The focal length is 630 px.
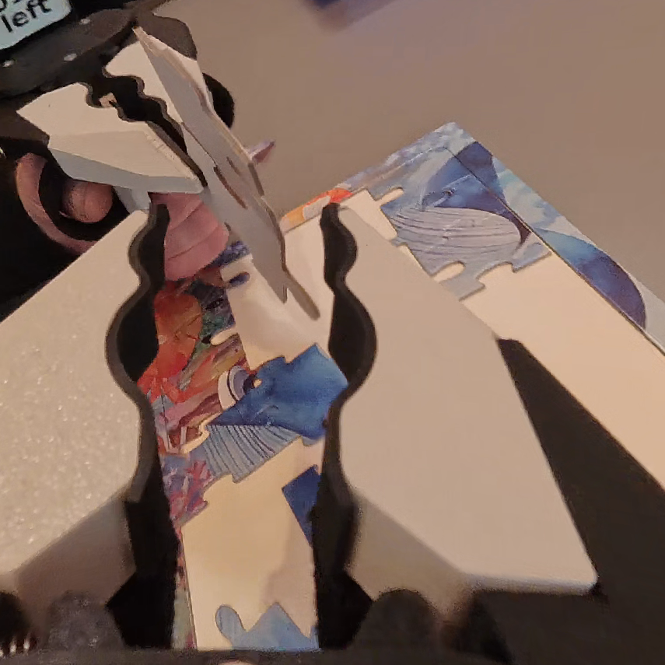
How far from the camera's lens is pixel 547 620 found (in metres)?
0.066

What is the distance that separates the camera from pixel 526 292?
26.8cm

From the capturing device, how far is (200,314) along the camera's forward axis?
33.3 centimetres

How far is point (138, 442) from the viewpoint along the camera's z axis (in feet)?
0.247

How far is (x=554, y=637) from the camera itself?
6.5 cm

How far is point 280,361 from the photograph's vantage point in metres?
0.290

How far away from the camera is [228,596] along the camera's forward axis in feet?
0.762

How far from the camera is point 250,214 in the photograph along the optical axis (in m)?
0.169

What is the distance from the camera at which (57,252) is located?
374 millimetres
